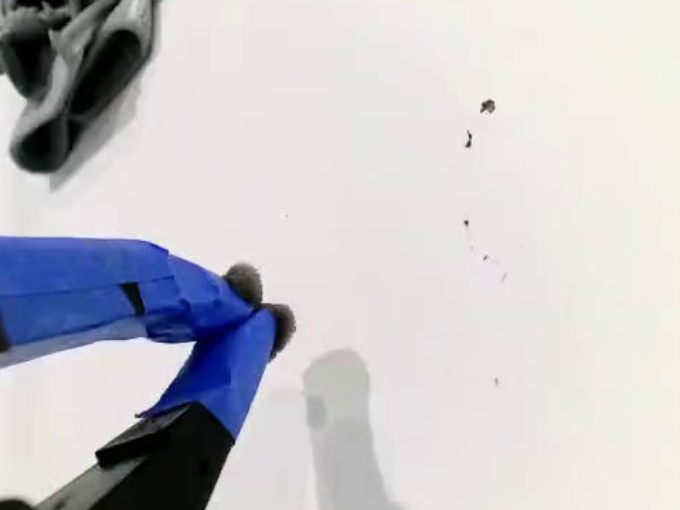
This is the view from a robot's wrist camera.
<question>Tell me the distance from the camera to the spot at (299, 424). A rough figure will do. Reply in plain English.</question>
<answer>The distance from the camera to the spot at (299, 424) is 161 mm.</answer>
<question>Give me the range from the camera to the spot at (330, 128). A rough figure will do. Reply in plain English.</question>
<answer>The image puts the spot at (330, 128) at a depth of 187 mm.</answer>
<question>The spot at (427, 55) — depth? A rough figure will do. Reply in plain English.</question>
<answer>The spot at (427, 55) lies at roughly 168 mm from the camera.</answer>
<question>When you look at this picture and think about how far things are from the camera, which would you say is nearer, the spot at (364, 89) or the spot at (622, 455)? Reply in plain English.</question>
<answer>Looking at the spot at (364, 89) and the spot at (622, 455), what sits nearer the lens is the spot at (622, 455).</answer>
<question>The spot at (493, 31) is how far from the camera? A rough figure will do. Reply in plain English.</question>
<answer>The z-distance from the camera to the spot at (493, 31) is 155 mm.</answer>
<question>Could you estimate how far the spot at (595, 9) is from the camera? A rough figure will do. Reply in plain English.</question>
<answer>The spot at (595, 9) appears at a camera distance of 137 mm.</answer>
